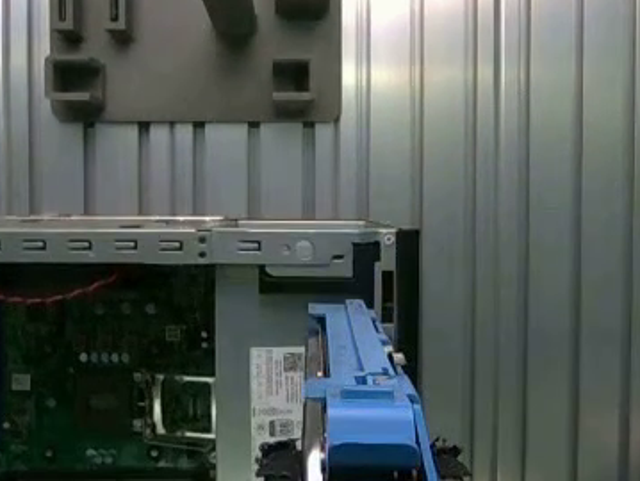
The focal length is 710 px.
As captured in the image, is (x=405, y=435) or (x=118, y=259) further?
(x=118, y=259)

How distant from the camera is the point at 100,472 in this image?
1.635 feet

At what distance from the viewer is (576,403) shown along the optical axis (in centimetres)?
53.2

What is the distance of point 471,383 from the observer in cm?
52.8

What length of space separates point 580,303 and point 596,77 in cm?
16.9

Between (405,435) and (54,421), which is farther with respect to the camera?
(54,421)

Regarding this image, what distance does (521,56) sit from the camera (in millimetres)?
519

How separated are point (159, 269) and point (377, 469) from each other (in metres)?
0.386

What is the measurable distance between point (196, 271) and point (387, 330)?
0.618 ft

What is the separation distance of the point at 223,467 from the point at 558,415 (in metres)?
0.285

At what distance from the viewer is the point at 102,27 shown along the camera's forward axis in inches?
19.43

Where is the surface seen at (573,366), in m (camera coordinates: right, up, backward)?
(0.189, -0.094, -0.530)

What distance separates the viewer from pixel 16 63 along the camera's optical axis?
501 mm

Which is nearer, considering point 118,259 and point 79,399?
point 118,259

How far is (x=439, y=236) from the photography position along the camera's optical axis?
52.1 cm

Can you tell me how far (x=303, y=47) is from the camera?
0.503 metres

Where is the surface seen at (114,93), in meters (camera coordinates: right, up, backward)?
(-0.146, 0.105, -0.498)

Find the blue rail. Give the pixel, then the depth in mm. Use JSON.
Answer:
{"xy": [371, 408], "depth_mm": 133}
